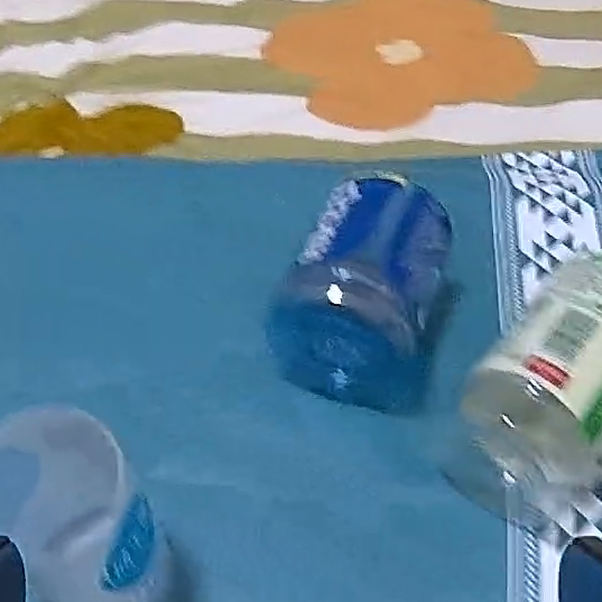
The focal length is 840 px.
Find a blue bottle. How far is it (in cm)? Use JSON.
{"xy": [350, 312], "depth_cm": 34.0}
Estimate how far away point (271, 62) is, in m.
0.883
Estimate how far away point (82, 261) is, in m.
0.450
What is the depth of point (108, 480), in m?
0.284
